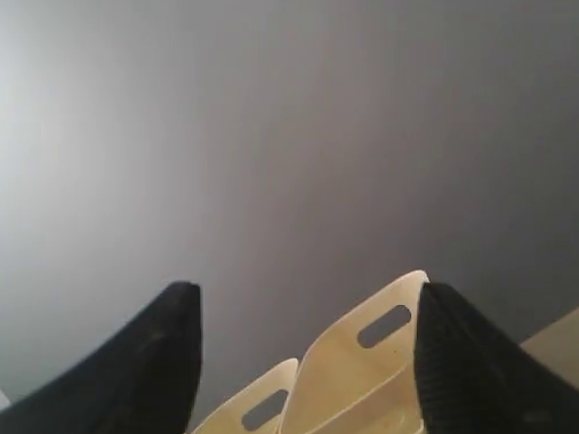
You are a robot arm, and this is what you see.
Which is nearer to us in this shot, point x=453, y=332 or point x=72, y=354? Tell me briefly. Point x=453, y=332, it seems.
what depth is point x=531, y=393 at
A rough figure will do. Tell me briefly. 8 centimeters or so.
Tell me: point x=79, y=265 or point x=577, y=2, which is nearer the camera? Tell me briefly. Point x=577, y=2 sits closer.
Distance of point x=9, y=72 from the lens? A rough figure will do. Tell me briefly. It's roughly 106 centimeters from the lens.
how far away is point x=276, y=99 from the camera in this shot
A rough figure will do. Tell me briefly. Its depth is about 97 centimeters.
